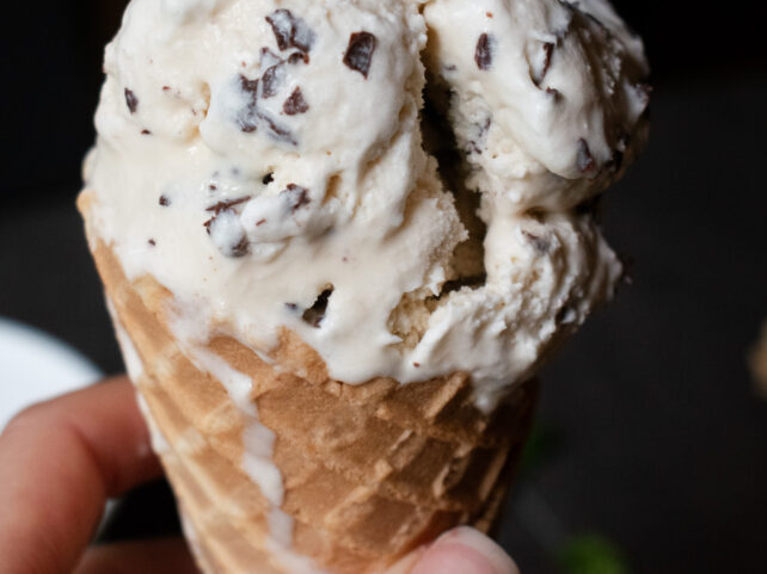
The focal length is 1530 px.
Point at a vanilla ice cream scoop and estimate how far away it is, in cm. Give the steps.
Location: (354, 146)
Opposite edges: (104, 62), (608, 248)
Size in the image = sqrt((608 - 104)^2 + (248 - 62)^2) = 537 px
Physical size ≈ 7.0 cm
Depth = focal length * physical size / size in the image = 1530 * 7.0 / 537 = 19.9 cm
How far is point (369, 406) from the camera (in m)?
0.205
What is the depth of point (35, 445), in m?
0.246
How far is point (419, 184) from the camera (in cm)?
20.3
